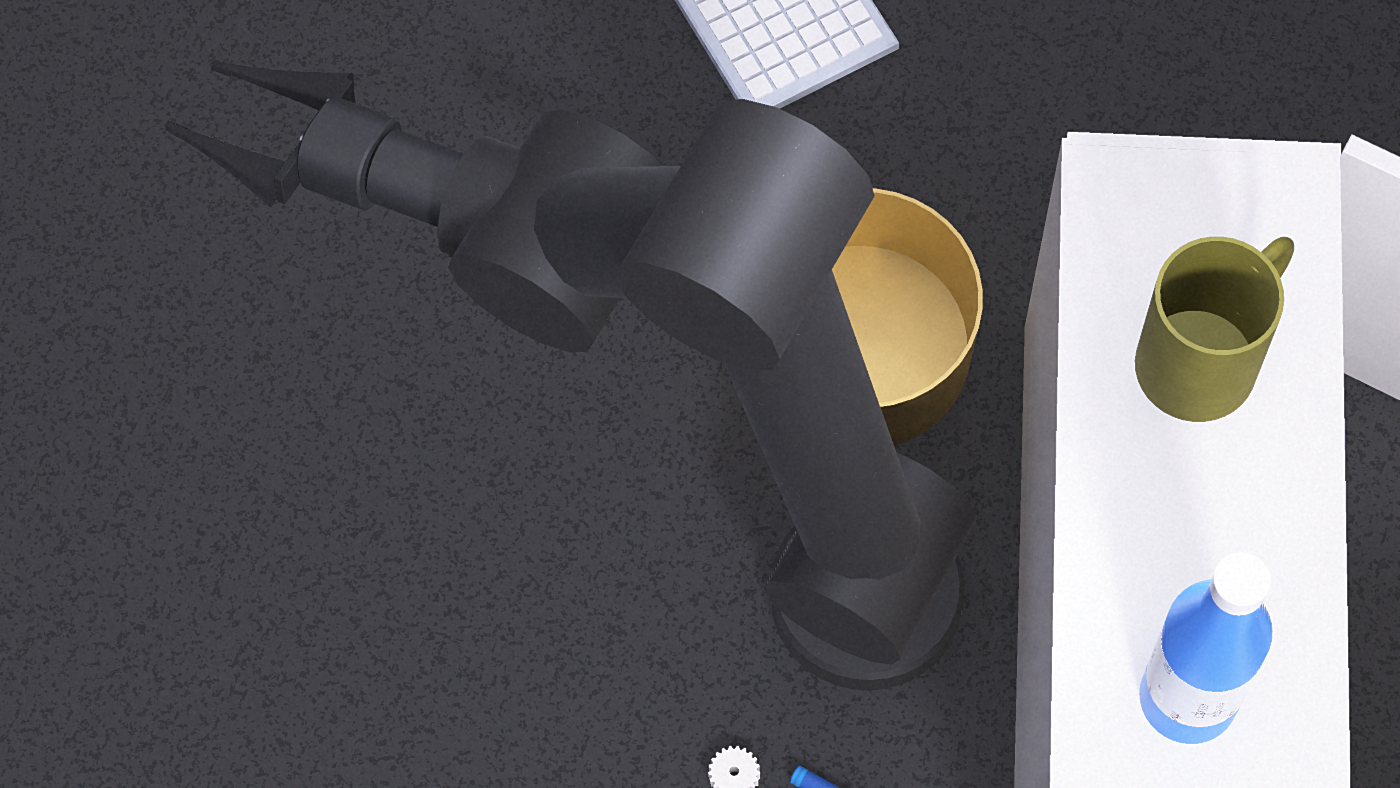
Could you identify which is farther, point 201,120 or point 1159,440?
point 201,120

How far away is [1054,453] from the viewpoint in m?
2.00

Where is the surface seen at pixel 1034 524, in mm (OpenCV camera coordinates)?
(226, 88, 2150)

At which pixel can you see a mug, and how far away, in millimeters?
(1215, 315), 2007 millimeters

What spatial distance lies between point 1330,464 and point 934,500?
29.5cm

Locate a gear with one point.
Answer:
(732, 764)

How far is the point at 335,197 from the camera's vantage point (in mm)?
2043

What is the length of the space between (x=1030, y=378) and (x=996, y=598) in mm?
160

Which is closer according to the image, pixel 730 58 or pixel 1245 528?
pixel 1245 528

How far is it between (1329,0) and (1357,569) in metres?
0.46

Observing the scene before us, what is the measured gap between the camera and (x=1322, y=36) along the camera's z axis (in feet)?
8.00

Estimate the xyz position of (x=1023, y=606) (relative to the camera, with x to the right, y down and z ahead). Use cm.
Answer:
(22.6, 14.8, 222.4)

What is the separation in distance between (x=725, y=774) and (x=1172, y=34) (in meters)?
0.68

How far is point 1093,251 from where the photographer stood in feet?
6.66

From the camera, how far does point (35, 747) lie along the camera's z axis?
88.87 inches

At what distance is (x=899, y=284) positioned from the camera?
236.8 cm

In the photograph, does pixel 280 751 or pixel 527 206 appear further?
pixel 280 751

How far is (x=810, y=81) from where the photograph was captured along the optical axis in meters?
2.42

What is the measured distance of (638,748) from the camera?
88.52 inches
